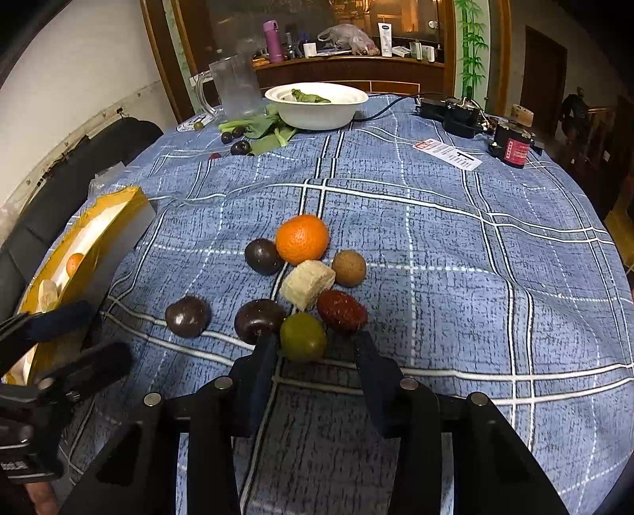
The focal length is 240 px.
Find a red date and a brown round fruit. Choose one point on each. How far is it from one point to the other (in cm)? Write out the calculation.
Red date: pixel (342, 311), depth ~ 12.6 cm
Brown round fruit: pixel (349, 267), depth ~ 13.8 cm
Gap in the image plane ~ 2.4 cm
Depth gap = 13.8 - 12.6 = 1.2 cm
Distance = sqrt(gap in the image plane**2 + depth gap**2) = sqrt(2.4**2 + 1.2**2) = 2.7 cm
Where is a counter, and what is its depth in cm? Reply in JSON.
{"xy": [456, 277], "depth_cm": 14.0}
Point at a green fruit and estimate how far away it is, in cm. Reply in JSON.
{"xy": [303, 337], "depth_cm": 11.4}
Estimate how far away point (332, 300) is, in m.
0.129
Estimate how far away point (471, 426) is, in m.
0.051
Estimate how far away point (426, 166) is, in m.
0.223
